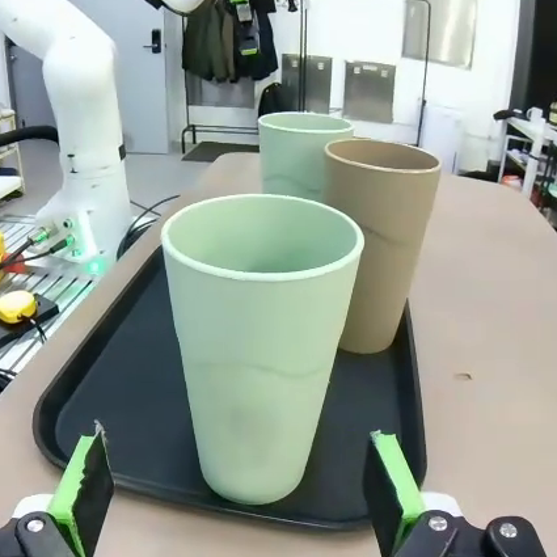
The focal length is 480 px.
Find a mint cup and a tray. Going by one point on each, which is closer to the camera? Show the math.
Mint cup: pixel (271, 342), depth ≈ 18.4 cm
Tray: pixel (121, 379), depth ≈ 35.5 cm
Depths: 18.4 < 35.5
Closer: mint cup
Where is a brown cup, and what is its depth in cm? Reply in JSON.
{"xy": [379, 182], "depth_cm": 28.5}
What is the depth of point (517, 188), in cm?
261.0
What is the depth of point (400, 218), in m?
0.30
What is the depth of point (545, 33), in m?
2.88
